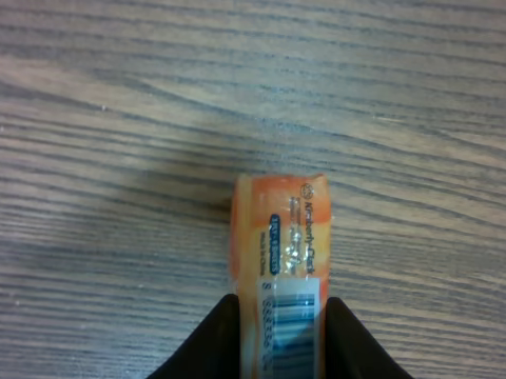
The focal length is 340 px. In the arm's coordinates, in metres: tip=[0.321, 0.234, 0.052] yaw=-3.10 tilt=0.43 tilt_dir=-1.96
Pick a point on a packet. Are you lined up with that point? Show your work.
Packet: at (280, 219)
Going straight down, the gripper lands at: (285, 313)
Offset right in the picture ≈ -0.003 m
Offset up in the picture ≈ 0.027 m
Picture right, in the arm's axes = (cos(yaw), sin(yaw)) = (cos(-3.10), sin(-3.10)) = (-0.999, -0.042)
Picture up, in the arm's axes = (-sin(yaw), cos(yaw)) = (0.042, -0.999)
Move = offset right * picture right + offset up * picture up = -0.003 * (-0.999, -0.042) + 0.027 * (0.042, -0.999) = (0.004, -0.027) m
Target = tip + move = (0.321, 0.234) + (0.004, -0.027) = (0.325, 0.207) m
Length of the move = sqrt(0.004^2 + (-0.027)^2) = 0.027 m
Lined up (within 0.02 m)? 0.027 >= 0.02, so no
